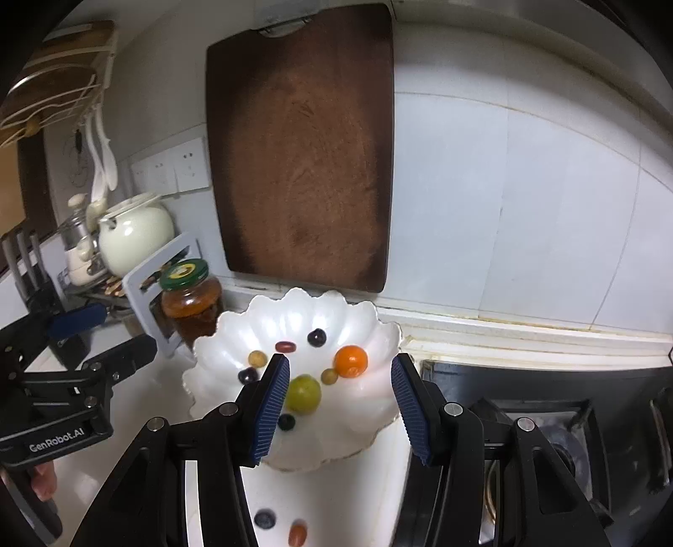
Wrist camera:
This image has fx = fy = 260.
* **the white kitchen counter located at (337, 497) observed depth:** 211 millimeters
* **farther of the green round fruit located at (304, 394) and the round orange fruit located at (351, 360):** the round orange fruit
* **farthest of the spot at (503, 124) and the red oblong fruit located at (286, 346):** the red oblong fruit located at (286, 346)
